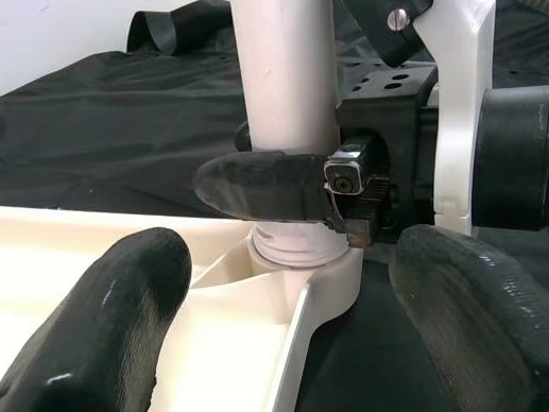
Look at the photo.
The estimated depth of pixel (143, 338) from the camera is 69 millimeters.
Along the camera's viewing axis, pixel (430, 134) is 130 millimeters out.
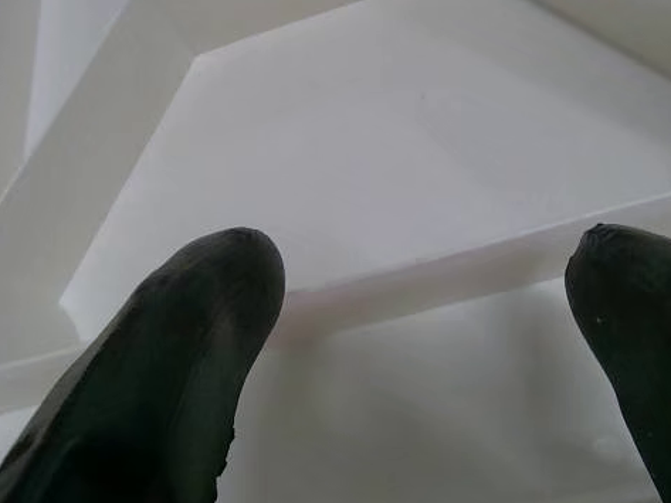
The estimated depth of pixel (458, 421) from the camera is 120 millimeters.
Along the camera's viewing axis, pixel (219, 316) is 78 millimeters out.
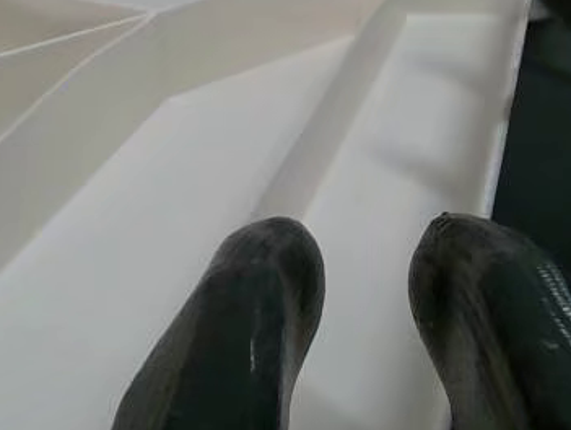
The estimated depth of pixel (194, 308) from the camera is 73 millimeters.
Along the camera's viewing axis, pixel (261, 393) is 63 millimeters out.
